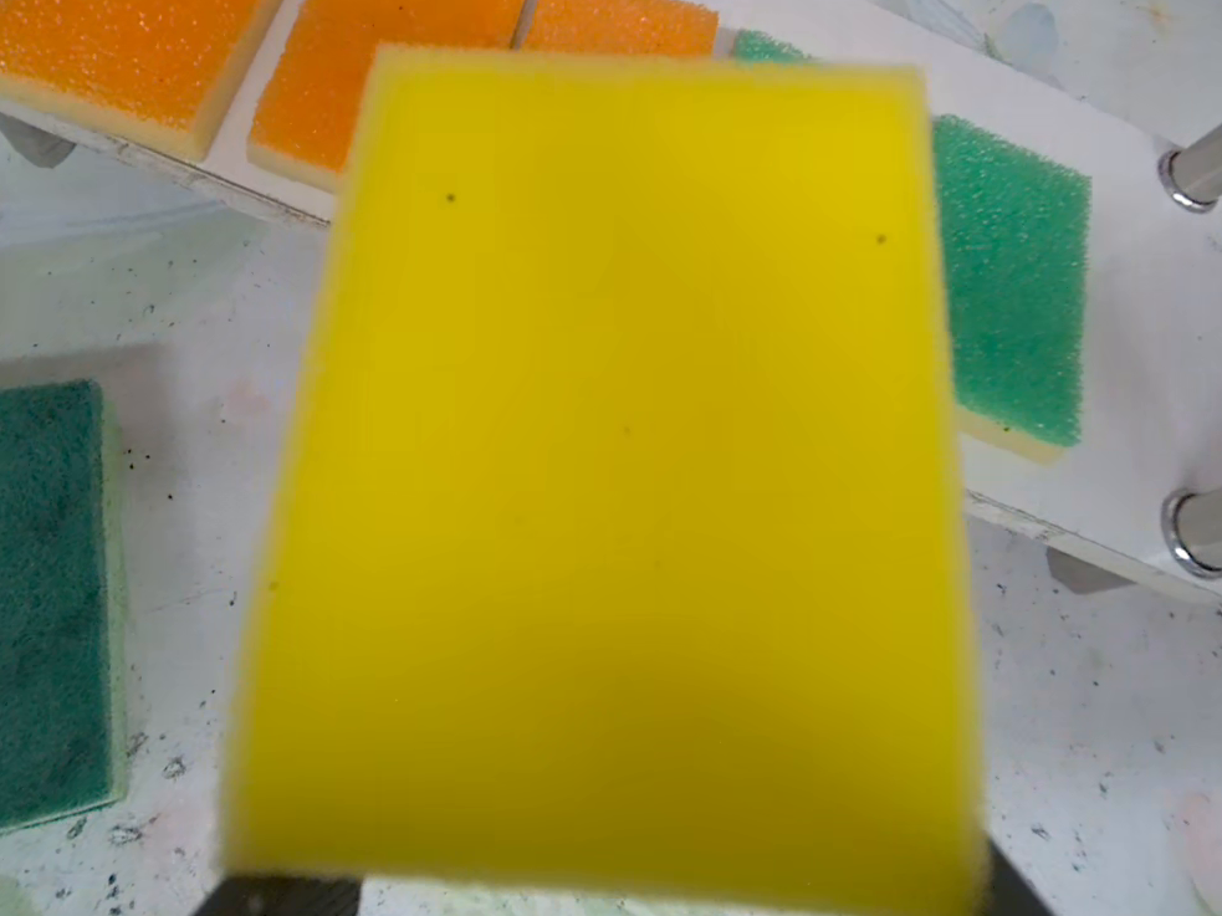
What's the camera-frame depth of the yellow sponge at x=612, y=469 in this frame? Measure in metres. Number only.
0.083
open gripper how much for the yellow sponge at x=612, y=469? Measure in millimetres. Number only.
66
